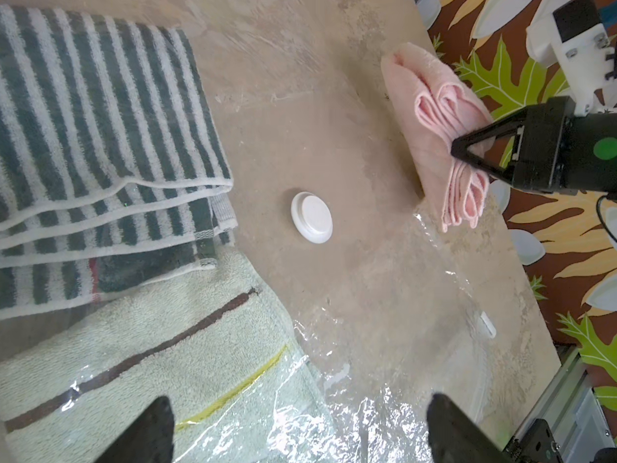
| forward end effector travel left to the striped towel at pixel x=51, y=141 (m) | 0.156 |
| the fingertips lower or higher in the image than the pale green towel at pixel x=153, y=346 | lower |
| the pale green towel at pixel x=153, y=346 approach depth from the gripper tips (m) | 0.099 |
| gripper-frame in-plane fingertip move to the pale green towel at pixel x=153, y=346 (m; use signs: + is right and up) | [-0.100, -0.076] |
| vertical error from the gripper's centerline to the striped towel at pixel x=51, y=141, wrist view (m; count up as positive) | +0.036 |
